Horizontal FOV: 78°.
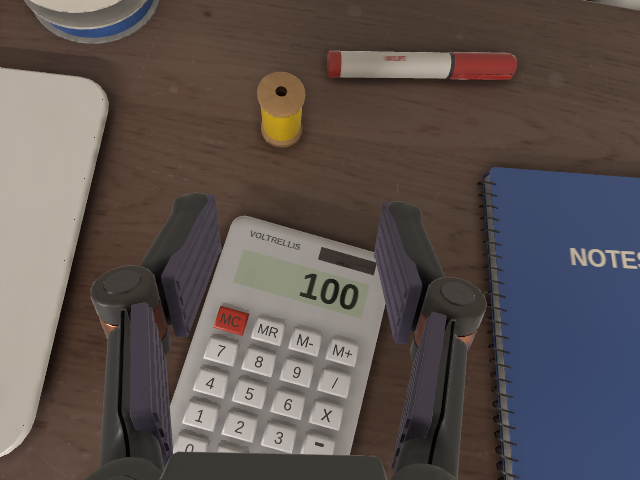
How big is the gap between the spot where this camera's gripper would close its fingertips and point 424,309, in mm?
51

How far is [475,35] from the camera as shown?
306 millimetres

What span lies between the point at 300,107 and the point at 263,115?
2.6 centimetres

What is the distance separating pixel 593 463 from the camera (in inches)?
8.79

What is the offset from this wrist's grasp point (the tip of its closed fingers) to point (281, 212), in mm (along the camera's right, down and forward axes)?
(-17, -19, 121)

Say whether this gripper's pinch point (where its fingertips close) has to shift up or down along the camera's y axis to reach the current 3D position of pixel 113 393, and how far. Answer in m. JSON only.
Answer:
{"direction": "down", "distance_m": 0.030}

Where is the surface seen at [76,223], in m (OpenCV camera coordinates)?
(-0.139, -0.009, 0.226)

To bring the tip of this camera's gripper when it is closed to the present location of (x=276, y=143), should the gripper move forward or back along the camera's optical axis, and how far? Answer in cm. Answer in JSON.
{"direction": "forward", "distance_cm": 12.8}

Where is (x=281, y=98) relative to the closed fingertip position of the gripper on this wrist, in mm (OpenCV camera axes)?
(-15, -83, 93)

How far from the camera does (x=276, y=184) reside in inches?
10.29

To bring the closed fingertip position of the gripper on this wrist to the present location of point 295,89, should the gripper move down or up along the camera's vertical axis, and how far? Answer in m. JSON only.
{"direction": "up", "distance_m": 0.090}

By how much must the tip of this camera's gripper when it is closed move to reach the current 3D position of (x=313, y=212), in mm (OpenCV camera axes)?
(3, -20, 123)

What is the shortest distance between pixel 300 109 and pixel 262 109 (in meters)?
0.023

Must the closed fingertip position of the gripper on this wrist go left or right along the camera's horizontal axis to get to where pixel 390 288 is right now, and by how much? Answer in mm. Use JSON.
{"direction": "right", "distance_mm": 30}

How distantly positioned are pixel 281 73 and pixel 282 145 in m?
0.047

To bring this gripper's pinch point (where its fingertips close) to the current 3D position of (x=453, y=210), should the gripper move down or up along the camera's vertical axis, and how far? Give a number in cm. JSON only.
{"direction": "up", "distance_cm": 2.2}

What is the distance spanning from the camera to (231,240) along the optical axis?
0.230m

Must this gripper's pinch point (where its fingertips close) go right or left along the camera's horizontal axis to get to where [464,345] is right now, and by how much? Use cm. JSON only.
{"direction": "right", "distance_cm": 4.4}

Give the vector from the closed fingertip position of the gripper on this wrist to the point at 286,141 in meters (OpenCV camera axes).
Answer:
(-0.015, -0.067, 0.128)

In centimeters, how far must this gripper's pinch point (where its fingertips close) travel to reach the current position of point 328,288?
9.7
